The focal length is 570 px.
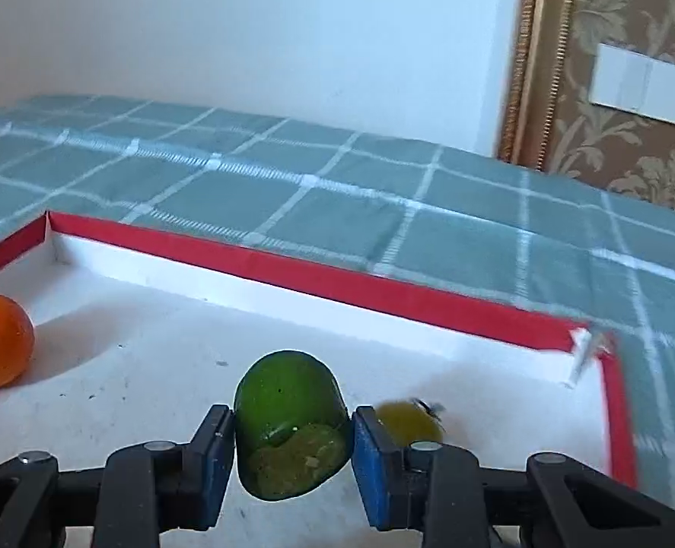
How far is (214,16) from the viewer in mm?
783

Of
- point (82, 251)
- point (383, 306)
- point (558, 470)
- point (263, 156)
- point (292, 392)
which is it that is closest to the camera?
point (558, 470)

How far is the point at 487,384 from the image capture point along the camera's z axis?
0.26m

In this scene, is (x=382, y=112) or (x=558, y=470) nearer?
(x=558, y=470)

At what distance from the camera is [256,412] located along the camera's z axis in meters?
0.13

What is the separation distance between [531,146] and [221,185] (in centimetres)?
50.5

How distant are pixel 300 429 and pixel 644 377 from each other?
0.25m

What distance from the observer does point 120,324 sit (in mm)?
276

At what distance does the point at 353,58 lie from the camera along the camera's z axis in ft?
2.65

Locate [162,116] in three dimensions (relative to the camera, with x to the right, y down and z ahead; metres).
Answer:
(-0.195, -0.179, 0.606)

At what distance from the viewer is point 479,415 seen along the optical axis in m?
0.25

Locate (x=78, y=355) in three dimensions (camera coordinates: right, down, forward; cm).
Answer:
(-12.4, 3.9, 25.2)

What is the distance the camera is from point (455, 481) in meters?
0.08

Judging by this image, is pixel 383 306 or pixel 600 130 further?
pixel 600 130

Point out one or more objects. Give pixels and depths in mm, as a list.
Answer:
- cut green fruit (288,422): 123 mm
- red box (311,275): 286 mm
- round green fruit (409,422): 193 mm
- counter (485,211): 457 mm

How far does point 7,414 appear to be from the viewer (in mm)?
212

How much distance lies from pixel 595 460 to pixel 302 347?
0.15 meters
